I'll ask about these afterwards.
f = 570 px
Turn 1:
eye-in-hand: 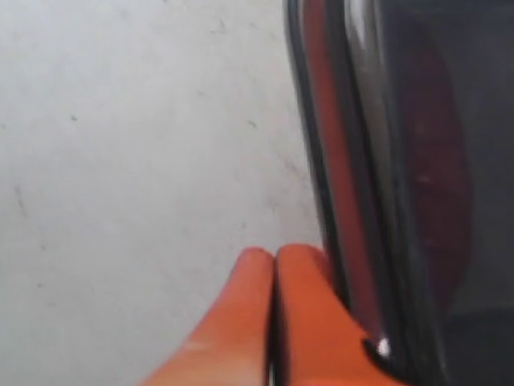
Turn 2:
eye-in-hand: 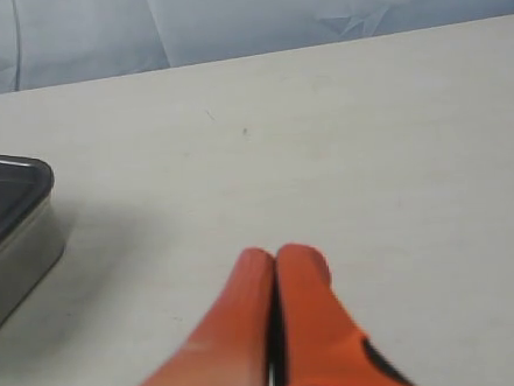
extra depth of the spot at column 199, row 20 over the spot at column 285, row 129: 19.5 cm
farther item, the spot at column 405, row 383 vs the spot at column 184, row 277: the spot at column 184, row 277
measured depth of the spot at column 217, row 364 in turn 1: 7.7 cm
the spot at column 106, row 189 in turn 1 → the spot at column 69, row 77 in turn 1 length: 3.5 cm
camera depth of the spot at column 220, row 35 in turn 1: 18.1 cm
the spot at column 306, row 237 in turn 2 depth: 40.1 cm
